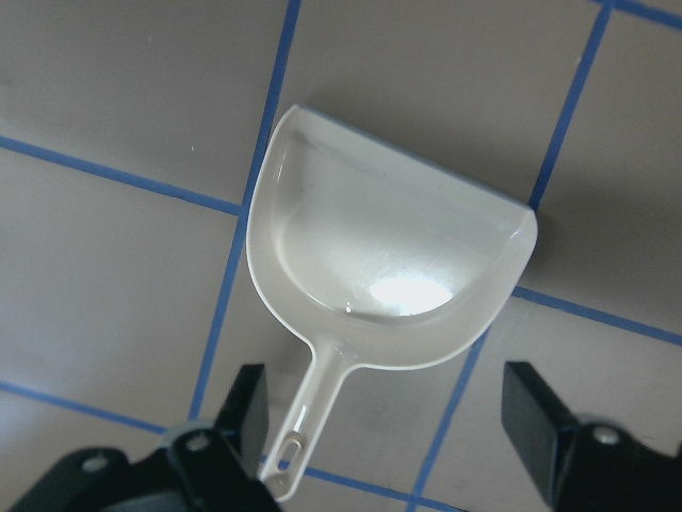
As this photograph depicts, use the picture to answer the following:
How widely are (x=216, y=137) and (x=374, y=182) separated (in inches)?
5.75

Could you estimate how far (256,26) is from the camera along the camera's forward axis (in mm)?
420

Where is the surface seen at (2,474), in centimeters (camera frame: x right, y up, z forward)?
(-35.2, -22.4, 50.1)

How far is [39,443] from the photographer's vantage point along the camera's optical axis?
1.613 ft

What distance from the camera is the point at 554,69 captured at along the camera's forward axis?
41.5cm

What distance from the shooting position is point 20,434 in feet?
1.609

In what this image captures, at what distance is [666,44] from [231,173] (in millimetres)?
384

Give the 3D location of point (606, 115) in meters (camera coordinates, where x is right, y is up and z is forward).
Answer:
(0.224, 0.119, 0.422)

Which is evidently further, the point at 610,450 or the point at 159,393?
the point at 159,393

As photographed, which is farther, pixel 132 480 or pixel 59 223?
pixel 59 223

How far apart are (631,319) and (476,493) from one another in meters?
0.221

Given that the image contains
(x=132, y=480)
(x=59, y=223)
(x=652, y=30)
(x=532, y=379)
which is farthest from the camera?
(x=59, y=223)

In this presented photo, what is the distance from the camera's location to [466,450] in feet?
1.557

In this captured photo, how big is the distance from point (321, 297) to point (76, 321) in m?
0.240

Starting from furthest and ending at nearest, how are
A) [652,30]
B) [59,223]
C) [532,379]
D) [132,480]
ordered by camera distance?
[59,223], [652,30], [532,379], [132,480]

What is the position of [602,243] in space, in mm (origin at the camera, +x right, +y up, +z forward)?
(230, 10, 441)

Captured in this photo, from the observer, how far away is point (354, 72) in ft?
1.404

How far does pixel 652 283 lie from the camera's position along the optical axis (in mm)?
444

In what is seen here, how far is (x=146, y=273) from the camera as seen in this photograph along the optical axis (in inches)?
18.08

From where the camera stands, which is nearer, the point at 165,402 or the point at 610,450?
the point at 610,450

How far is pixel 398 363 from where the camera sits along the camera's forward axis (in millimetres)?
411

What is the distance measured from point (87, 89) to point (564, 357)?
492 mm

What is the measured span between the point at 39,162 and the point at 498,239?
0.411m
